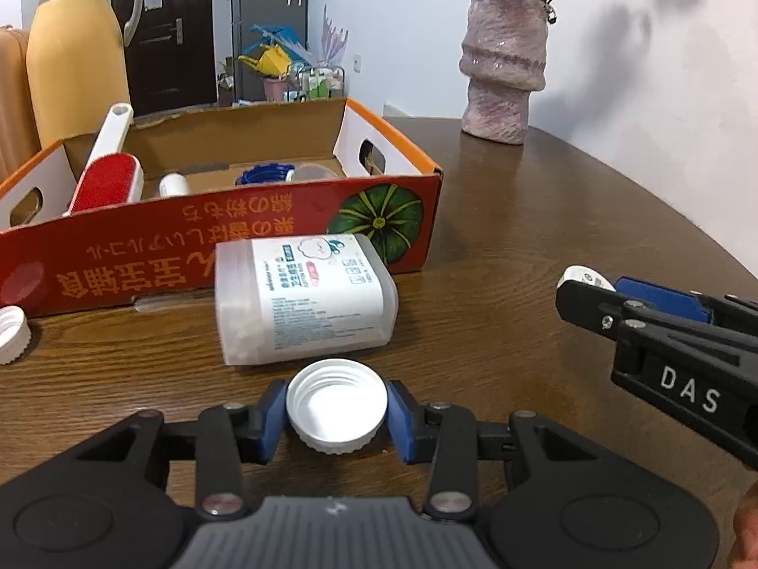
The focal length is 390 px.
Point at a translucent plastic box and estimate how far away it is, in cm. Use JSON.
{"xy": [306, 298], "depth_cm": 17.1}
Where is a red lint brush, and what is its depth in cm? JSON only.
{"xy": [105, 175], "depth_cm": 26.7}
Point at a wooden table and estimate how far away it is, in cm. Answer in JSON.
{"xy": [523, 269], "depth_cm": 26.6}
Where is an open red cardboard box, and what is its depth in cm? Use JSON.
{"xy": [194, 259], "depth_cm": 21.2}
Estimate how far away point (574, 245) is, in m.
0.30
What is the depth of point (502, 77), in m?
0.46
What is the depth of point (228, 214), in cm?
19.9
